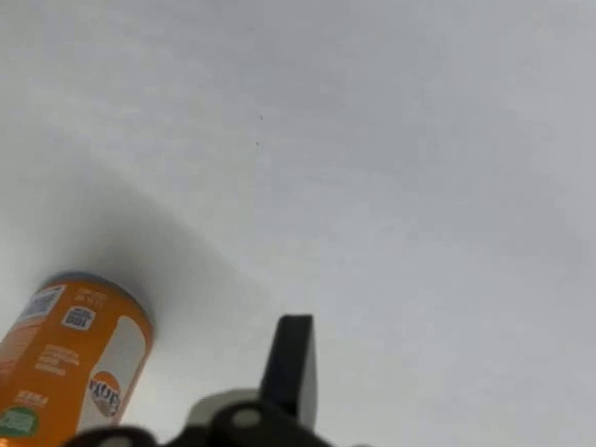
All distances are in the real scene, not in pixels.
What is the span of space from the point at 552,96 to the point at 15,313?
0.838ft

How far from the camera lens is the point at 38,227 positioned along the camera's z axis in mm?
332

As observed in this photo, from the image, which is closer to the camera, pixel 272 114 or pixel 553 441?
pixel 272 114

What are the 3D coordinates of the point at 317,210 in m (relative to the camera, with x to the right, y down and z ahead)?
(0.008, -0.005, 0.309)

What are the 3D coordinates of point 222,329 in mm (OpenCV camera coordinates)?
(-34, 49, 347)

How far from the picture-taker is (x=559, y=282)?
1.022 feet

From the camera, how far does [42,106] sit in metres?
0.303

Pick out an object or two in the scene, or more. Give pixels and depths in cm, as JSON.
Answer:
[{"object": "grey rectangular tray", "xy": [379, 151], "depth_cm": 29.2}, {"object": "orange soda can", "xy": [42, 368], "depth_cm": 28.7}]

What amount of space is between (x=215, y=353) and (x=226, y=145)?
0.350 ft

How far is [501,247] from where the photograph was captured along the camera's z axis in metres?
0.307

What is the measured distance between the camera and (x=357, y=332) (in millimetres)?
338

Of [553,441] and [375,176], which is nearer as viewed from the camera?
[375,176]

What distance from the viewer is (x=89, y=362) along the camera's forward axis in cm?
30.0

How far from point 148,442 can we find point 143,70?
0.664 ft

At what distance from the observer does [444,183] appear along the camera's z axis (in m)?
0.296

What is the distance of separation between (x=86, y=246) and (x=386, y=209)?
131mm

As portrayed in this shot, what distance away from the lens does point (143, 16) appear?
0.916 feet
